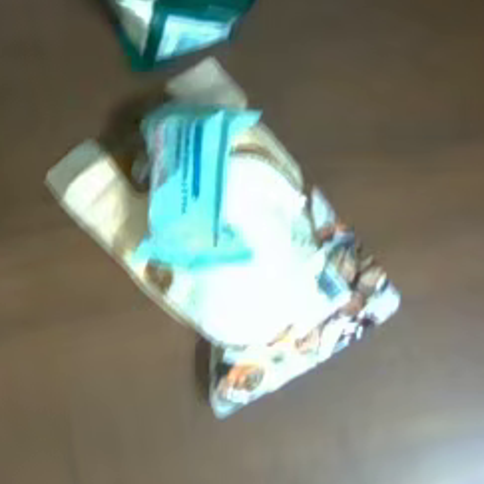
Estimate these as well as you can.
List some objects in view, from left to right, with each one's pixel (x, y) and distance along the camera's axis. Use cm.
1. crumpled snack wrapper: [100, 184]; 46.0 cm
2. light blue packet: [188, 146]; 41.6 cm

